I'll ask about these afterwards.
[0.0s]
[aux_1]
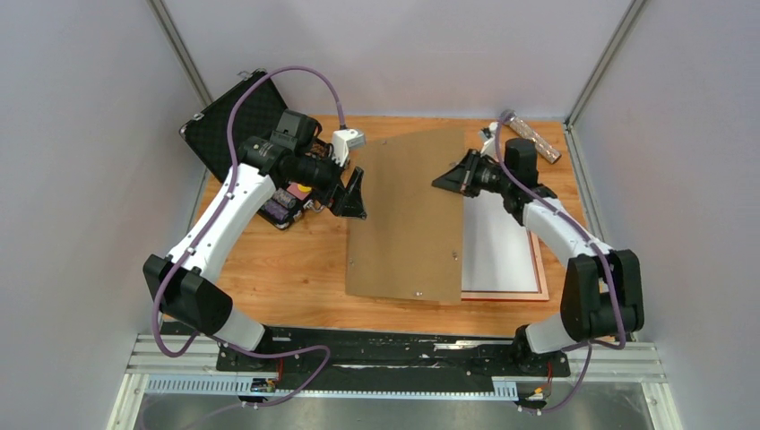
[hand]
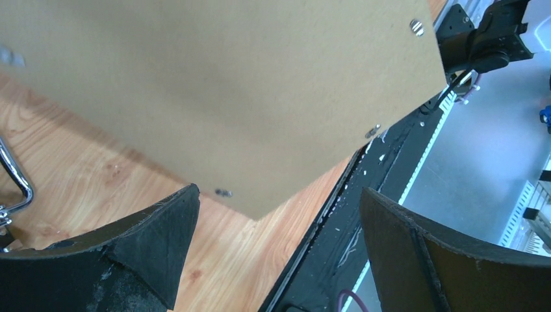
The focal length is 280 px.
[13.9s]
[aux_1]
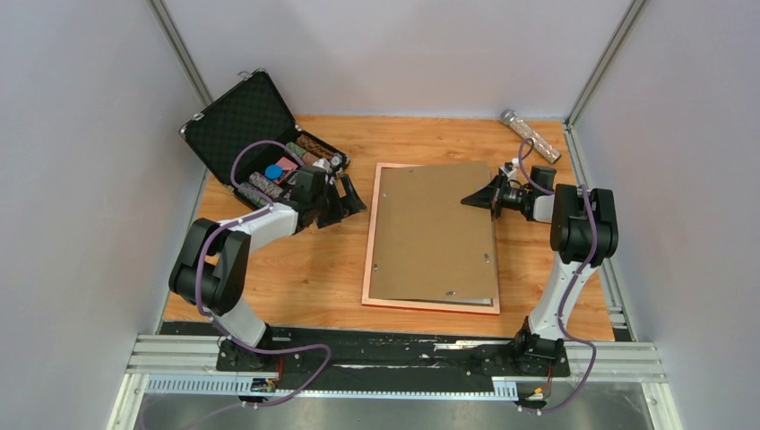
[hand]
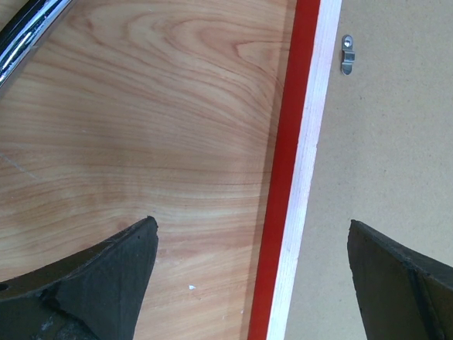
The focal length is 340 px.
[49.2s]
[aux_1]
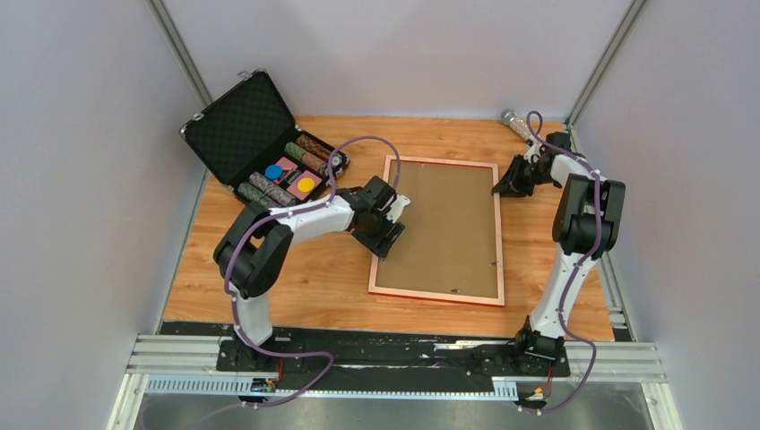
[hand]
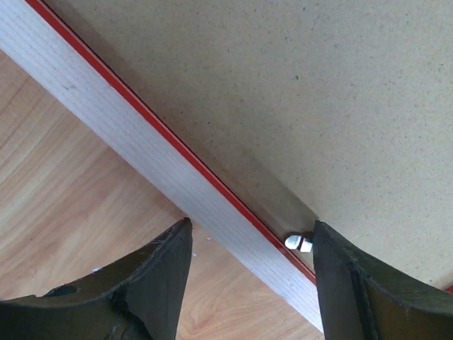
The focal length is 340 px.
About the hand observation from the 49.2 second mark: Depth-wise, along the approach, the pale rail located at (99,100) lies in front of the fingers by 6 mm.
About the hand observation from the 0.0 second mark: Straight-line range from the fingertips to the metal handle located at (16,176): 299 mm.
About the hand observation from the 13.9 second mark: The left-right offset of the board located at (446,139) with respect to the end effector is 159 mm right.
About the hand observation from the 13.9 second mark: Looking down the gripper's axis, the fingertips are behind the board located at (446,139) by 124 mm.
